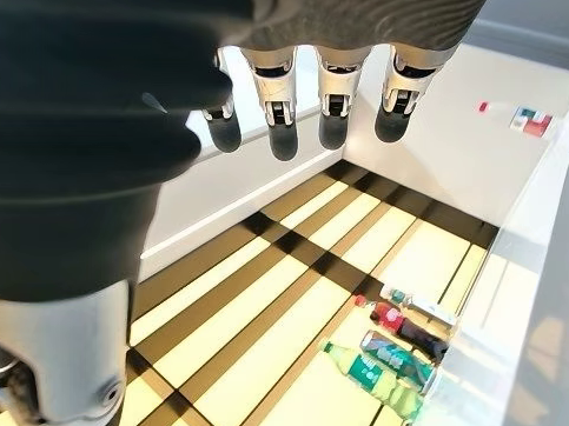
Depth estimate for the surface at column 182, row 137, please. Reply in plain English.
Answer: Its depth is about 7.0 centimetres.
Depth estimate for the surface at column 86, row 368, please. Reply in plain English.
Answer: Its depth is about 7.0 centimetres.
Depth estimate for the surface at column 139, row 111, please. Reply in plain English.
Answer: Its depth is about 6.3 centimetres.
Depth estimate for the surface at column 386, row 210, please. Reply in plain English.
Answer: Its depth is about 124.9 centimetres.
